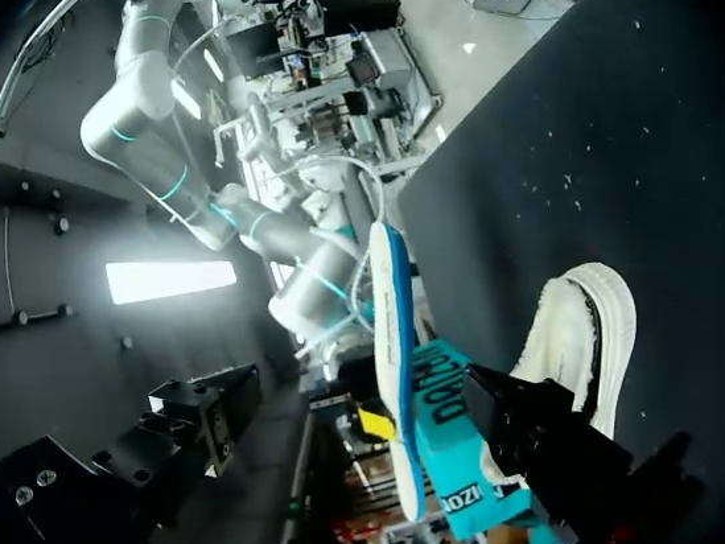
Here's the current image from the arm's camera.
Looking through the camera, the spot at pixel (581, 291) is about 142 mm away.
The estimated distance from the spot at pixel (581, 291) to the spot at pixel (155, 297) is 2549 mm.
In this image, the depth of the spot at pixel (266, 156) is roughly 1271 mm.
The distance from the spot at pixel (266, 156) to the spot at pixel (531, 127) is 1343 mm.
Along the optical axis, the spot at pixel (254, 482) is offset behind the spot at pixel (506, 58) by 1738 mm.
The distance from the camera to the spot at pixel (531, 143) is 188 mm.
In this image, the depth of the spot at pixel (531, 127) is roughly 179 mm.
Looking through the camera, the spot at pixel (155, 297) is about 1858 mm away.
